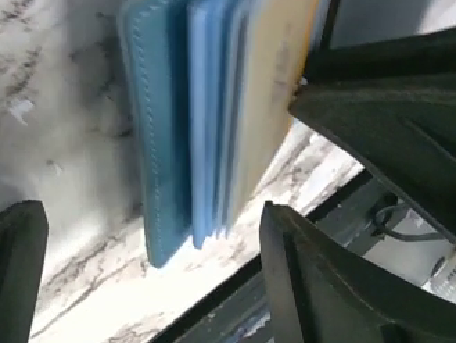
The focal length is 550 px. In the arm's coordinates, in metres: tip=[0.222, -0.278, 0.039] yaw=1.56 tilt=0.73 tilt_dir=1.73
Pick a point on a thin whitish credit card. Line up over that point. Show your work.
Thin whitish credit card: pixel (287, 7)
Going straight down, the gripper lands at: (97, 165)
Error right in the image ≈ 0.053 m
Error up in the image ≈ 0.043 m
Image right, in the arm's axes = (cos(yaw), sin(yaw)) = (cos(1.56), sin(1.56)) = (0.011, 1.000)
Image up, in the arm's axes = (-sin(yaw), cos(yaw)) = (-1.000, 0.011)
Move = error right × image right + error up × image up = 0.053 × (0.011, 1.000) + 0.043 × (-1.000, 0.011) = (-0.042, 0.053) m
New position = tip + move = (0.222, -0.278) + (-0.042, 0.053) = (0.180, -0.225) m
Distance to move = √((-0.042)² + 0.053²) = 0.068 m
Lined up before the move (within 0.02 m)? 0.068 ≥ 0.02, so no
